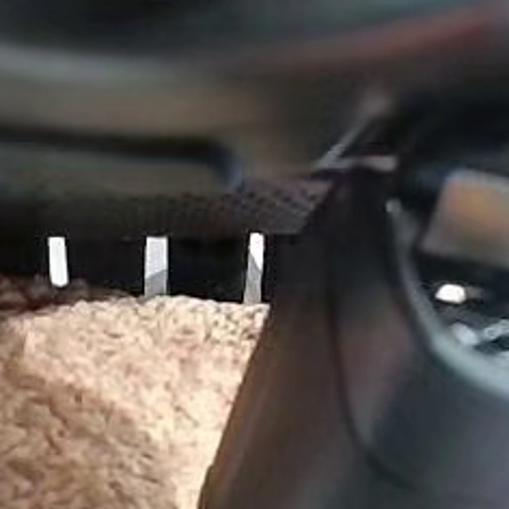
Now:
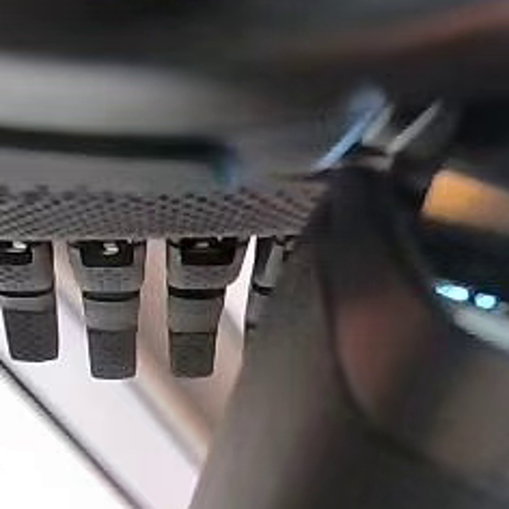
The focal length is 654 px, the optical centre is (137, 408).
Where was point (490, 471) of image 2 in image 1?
on the gripper
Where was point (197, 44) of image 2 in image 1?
on the gripper
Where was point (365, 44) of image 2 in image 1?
on the gripper
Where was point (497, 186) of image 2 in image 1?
on the gripper
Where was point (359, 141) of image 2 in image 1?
on the gripper
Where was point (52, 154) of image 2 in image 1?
on the gripper
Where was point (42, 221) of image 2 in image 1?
on the gripper
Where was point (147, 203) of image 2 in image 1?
on the gripper
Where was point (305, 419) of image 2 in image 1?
on the gripper
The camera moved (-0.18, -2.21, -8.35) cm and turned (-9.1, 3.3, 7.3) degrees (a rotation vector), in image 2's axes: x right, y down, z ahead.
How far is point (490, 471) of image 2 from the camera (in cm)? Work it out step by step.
Match in image 1: it moves with the camera, so can't triangulate
Depth ≈ 5.5 cm
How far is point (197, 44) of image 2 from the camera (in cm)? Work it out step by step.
Match in image 1: it moves with the camera, so can't triangulate
Depth ≈ 4.6 cm
